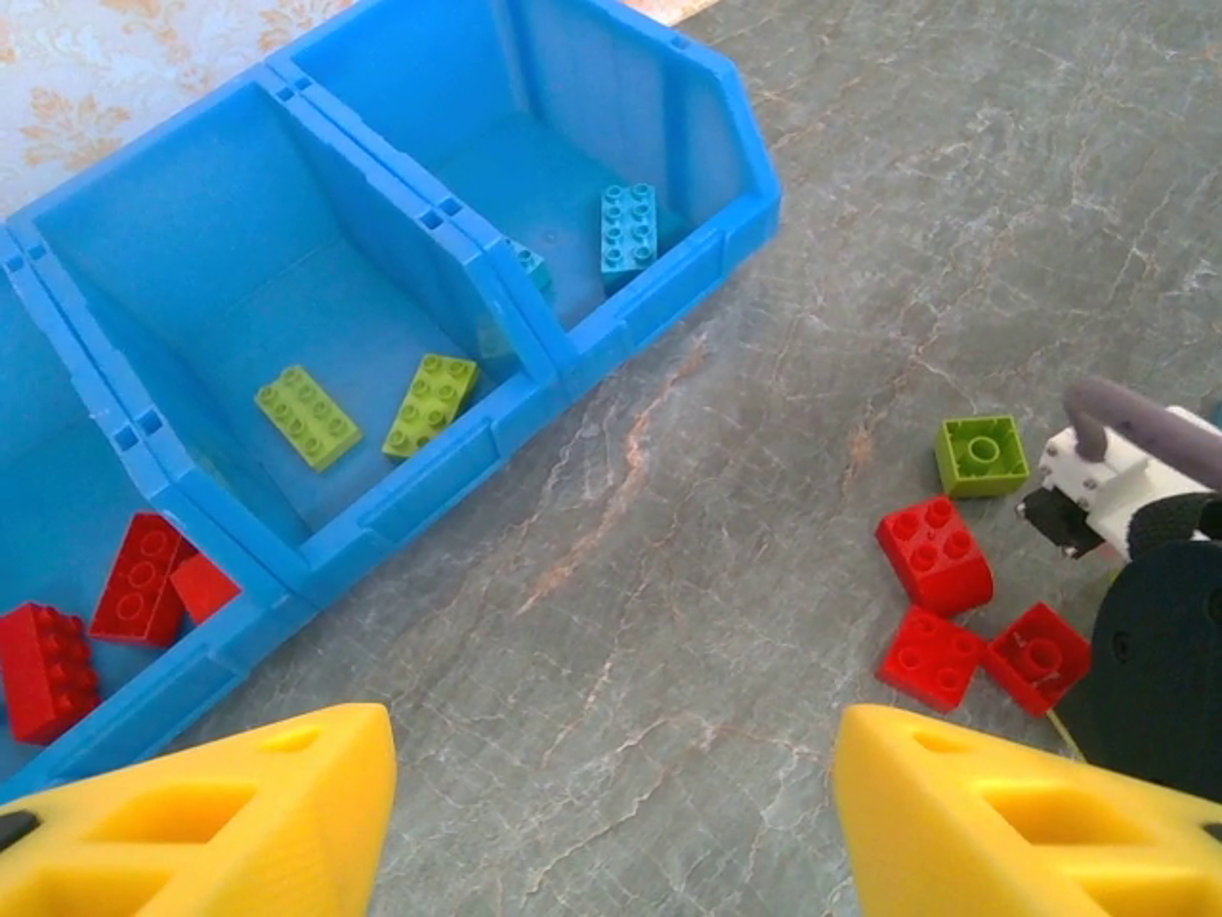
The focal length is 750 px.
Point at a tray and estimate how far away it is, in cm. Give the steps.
Pixel: (573, 363)
Opposite edges: (129, 146), (437, 518)
Span in pixels = √((437 − 129)² + (518 − 146)²) = 483 px
Physical span ≈ 25.0 cm
Distance = focal length × physical span / span in pixels = 750 × 25.0 / 483 = 38.8 cm
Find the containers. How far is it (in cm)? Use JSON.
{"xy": [210, 249], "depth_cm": 43.2}
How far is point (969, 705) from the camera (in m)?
0.31
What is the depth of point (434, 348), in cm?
43.2
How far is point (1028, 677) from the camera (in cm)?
29.9
